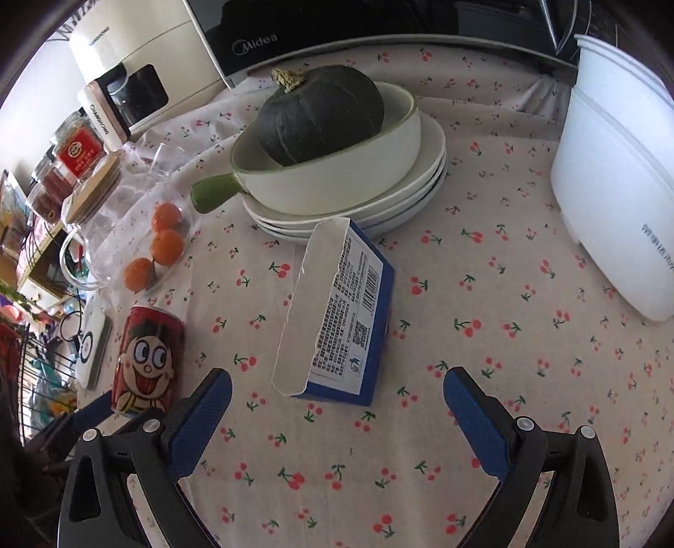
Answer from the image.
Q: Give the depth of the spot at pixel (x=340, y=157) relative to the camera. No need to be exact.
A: 125 mm.
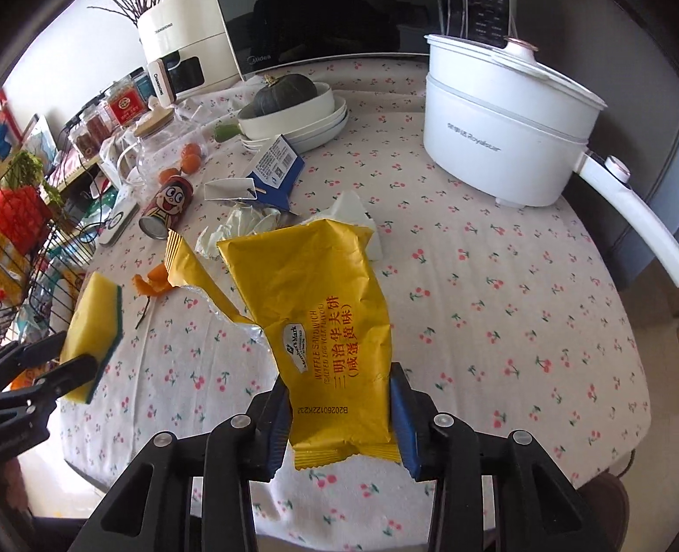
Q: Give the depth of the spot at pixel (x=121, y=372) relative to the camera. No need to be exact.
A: 213 mm.
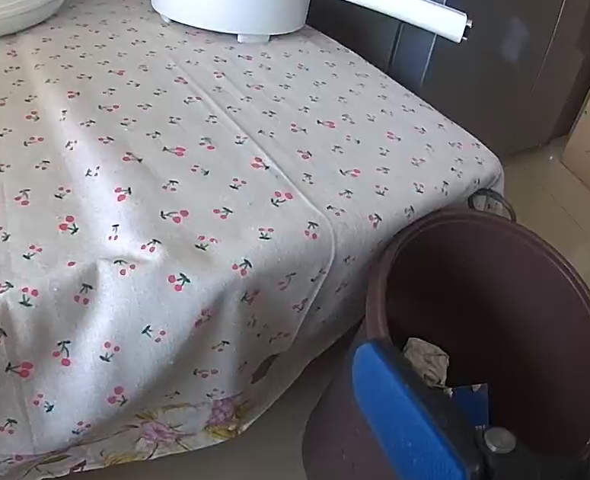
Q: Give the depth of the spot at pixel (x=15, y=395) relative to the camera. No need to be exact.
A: 235 mm.
